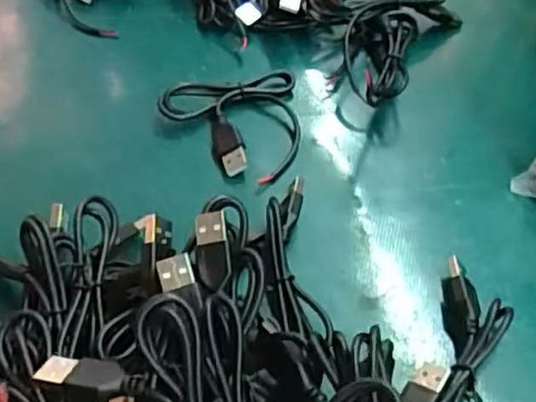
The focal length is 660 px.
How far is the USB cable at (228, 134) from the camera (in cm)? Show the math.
Opposite edges: (160, 113), (295, 113)
Actual span ≈ 7.5 cm
Apparent span = 295 - 160 = 135 px
Depth = focal length · actual span / apparent span = 660 · 7.5 / 135 = 36.7 cm
